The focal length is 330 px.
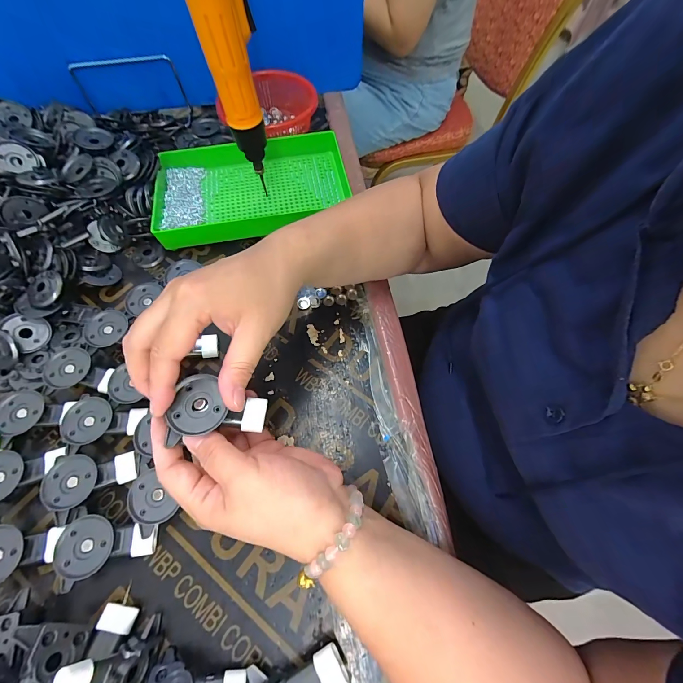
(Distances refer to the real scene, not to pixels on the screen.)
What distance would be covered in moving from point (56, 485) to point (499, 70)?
1.291 meters

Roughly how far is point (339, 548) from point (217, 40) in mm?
357

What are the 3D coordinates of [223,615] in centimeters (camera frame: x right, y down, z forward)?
(-9.4, 21.8, 26.2)

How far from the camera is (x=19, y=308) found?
0.350m

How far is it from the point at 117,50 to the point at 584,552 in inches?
29.63

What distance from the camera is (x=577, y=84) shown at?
0.624 feet

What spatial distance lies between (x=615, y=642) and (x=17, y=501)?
50.4 cm

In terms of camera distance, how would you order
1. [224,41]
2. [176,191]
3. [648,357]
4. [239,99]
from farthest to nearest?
1. [176,191]
2. [239,99]
3. [224,41]
4. [648,357]

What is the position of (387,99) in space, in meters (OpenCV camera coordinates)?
(0.114, -0.602, 0.819)

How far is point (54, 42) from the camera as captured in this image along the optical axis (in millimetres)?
435

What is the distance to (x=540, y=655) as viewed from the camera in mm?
203

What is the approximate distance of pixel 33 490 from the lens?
1.011 feet

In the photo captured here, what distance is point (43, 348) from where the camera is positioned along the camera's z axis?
0.353 m

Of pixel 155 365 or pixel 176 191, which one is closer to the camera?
pixel 155 365

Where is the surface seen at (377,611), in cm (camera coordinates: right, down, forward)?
(2.1, 16.1, 19.6)

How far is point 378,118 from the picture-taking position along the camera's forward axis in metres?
0.846

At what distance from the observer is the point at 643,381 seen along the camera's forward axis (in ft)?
0.579

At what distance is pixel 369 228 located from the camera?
12.26 inches

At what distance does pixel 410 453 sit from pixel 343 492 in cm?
10.3

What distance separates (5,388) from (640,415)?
1.751ft

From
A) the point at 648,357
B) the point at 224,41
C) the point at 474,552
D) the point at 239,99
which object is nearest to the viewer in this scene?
the point at 648,357

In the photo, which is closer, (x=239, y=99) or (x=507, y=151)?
(x=507, y=151)

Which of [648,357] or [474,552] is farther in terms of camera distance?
[474,552]
